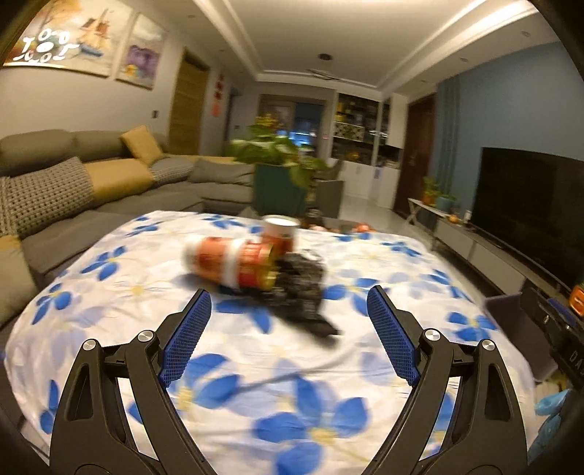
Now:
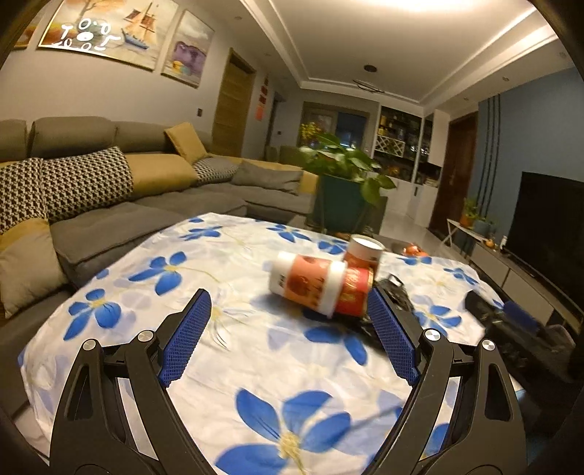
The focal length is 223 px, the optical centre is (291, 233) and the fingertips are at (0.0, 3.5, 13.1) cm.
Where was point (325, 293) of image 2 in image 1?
[226, 267]
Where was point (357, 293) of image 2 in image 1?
[253, 265]
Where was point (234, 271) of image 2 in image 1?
[161, 257]
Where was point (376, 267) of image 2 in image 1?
[291, 243]
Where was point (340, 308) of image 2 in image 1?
[242, 280]
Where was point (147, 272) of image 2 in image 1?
[94, 265]
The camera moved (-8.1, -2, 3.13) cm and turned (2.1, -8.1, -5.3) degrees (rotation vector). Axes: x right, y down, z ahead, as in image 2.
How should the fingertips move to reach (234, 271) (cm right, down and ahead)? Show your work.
Match in image 1: (161, 257)
Lens distortion: too large to triangulate
Depth ≈ 29.8 cm
Right of the camera ≈ -7.8 cm
Down from the camera ≈ 5.2 cm
Offset = (right, down, depth) − fingertips = (-7.8, 5.2, 29.8) − (0.0, 3.5, 13.1) = (-7.8, 1.7, 16.7) cm
Is that point where the fingertips would close? no
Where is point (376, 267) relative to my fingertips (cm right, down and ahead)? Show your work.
Match in image 1: (291, 243)
Lens distortion: too large to triangulate
Depth ≈ 31.0 cm
Right of the camera ≈ 12.6 cm
Down from the camera ≈ 5.0 cm
Offset = (right, down, depth) − fingertips = (12.6, 5.0, 31.0) − (0.0, 3.5, 13.1) = (12.6, 1.5, 17.9) cm
Is that point where the fingertips would close? no
